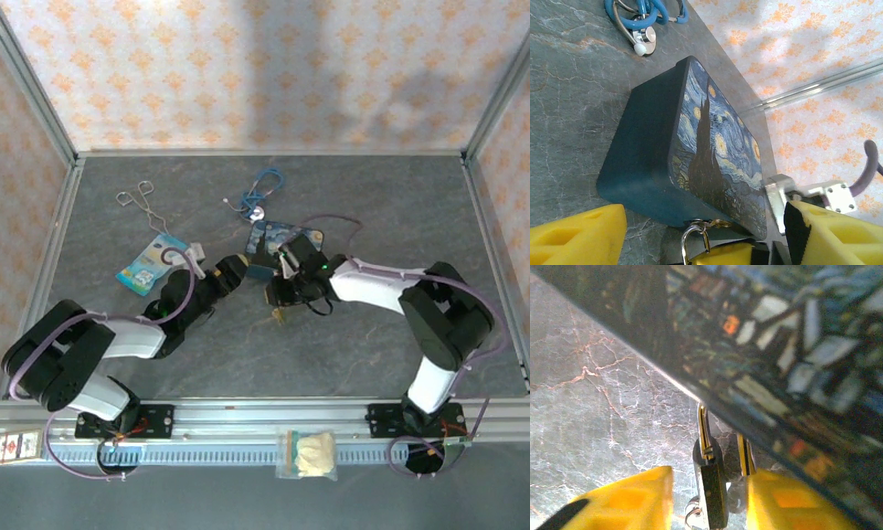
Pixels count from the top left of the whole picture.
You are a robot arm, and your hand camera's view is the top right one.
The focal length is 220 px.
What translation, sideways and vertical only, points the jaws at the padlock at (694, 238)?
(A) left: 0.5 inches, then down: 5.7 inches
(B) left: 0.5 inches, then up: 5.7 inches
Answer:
(A)
